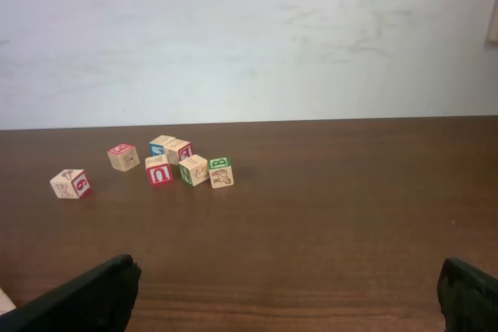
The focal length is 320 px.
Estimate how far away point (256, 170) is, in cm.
47.1
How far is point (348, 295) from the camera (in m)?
0.279
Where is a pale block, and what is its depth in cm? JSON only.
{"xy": [163, 139], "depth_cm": 50.2}
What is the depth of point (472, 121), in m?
0.595
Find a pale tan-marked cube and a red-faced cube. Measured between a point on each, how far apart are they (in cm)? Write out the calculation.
Pale tan-marked cube: pixel (122, 153), depth ≈ 47.6 cm
Red-faced cube: pixel (157, 163), depth ≈ 44.1 cm
Offset in the image plane ≈ 7.0 cm
Depth offset = 47.6 − 44.1 = 3.5 cm
Straight-line distance = √(offset in the image plane² + depth offset²) = √(7.0² + 3.5²) = 7.8 cm
